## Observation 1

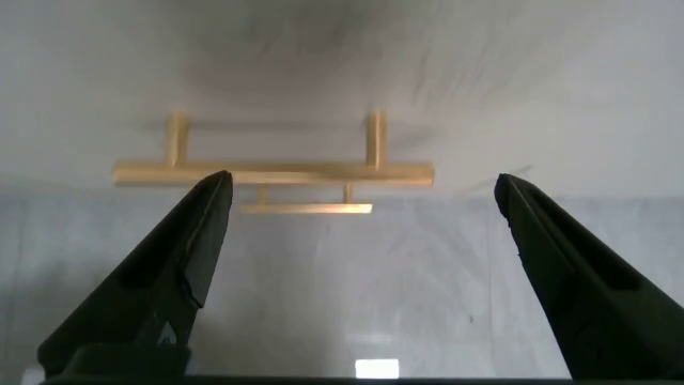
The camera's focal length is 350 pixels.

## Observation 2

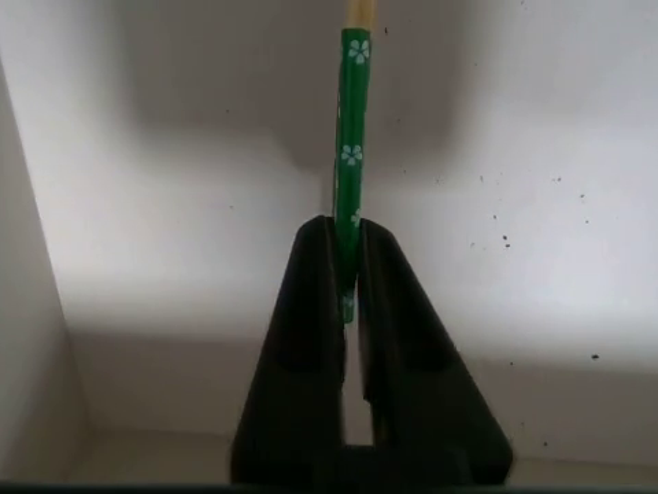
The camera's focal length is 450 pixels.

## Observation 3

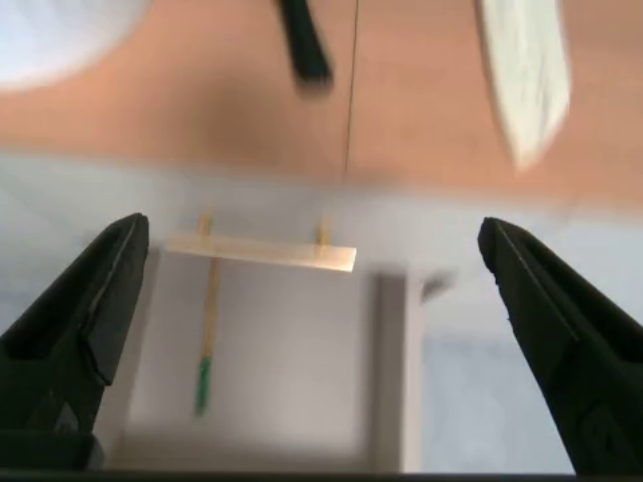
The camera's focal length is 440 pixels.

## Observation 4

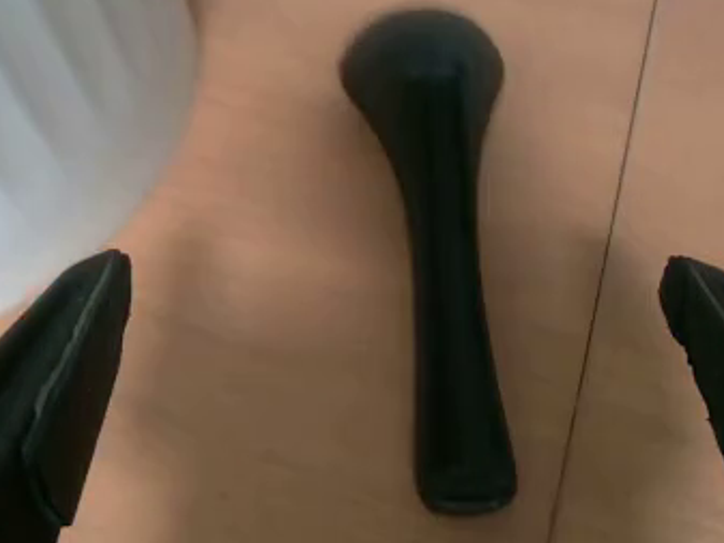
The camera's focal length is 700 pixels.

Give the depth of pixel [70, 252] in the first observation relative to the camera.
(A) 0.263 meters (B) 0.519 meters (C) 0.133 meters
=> (B)
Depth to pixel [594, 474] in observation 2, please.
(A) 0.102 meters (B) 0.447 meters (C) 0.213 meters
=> (C)
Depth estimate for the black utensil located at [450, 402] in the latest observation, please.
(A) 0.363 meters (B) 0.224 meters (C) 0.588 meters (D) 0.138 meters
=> (D)
